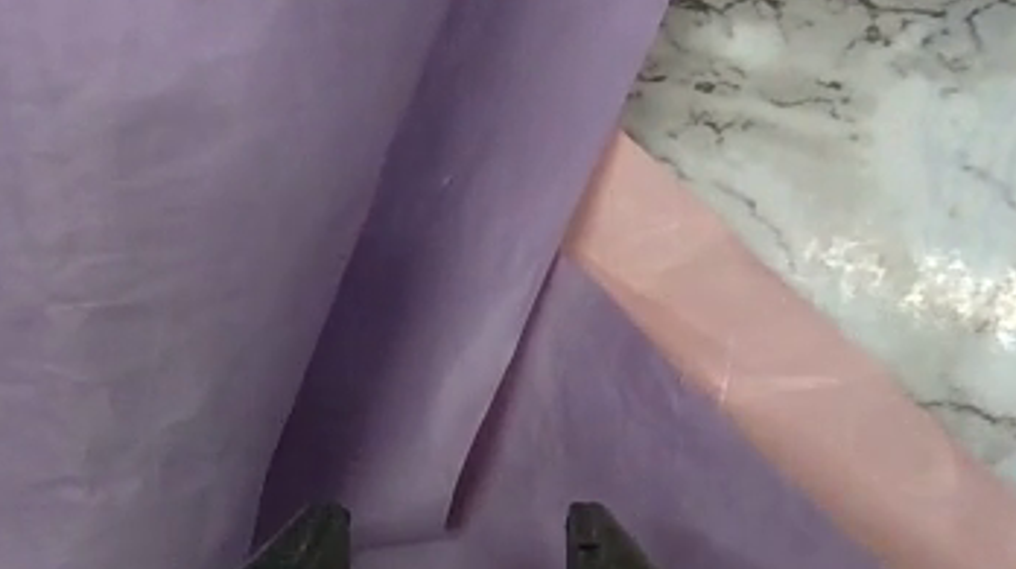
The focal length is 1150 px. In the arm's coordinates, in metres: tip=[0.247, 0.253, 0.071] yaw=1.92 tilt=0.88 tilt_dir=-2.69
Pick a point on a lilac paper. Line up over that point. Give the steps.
Lilac paper: at (211, 13)
Where the gripper would land: (501, 496)
Offset right in the picture: about -0.028 m
Offset up in the picture: about 0.066 m
Picture right, in the arm's axes = (cos(yaw), sin(yaw)) = (cos(1.92), sin(1.92)) = (-0.342, 0.940)
Picture up, in the arm's axes = (-sin(yaw), cos(yaw)) = (-0.940, -0.342)
Move = offset right * picture right + offset up * picture up = -0.028 * (-0.342, 0.940) + 0.066 * (-0.940, -0.342) = (-0.052, -0.049) m
Target = tip + move = (0.247, 0.253) + (-0.052, -0.049) = (0.195, 0.204) m
Length of the move = sqrt((-0.052)^2 + (-0.049)^2) = 0.071 m
Already lined up (within 0.02 m)? 0.071 >= 0.02, so no
